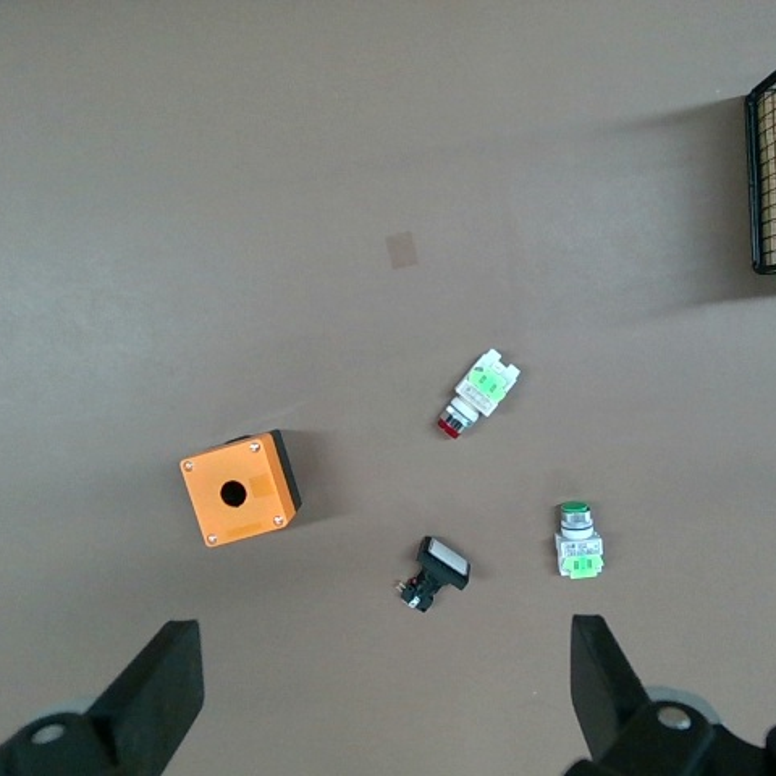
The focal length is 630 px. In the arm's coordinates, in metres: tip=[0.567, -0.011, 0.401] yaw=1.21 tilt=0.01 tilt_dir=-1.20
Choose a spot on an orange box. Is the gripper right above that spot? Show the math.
Orange box: at (240, 484)
Spot straight below the gripper: (424, 419)
Offset right in the image ≈ -0.153 m
Offset up in the image ≈ -0.043 m
Image right, in the arm's axes = (cos(yaw), sin(yaw)) = (cos(1.21), sin(1.21)) = (0.353, 0.936)
Image up, in the arm's axes = (-sin(yaw), cos(yaw)) = (-0.936, 0.353)
Move = offset right · image right + offset up · image up = -0.153 · (0.353, 0.936) + (-0.043) · (-0.936, 0.353) = (-0.014, -0.158) m
Target = tip + move = (0.567, -0.011) + (-0.014, -0.158) = (0.553, -0.169) m
Distance to move = √((-0.014)² + (-0.158)²) = 0.159 m
Lined up (within 0.02 m)? 0.159 ≥ 0.02, so no
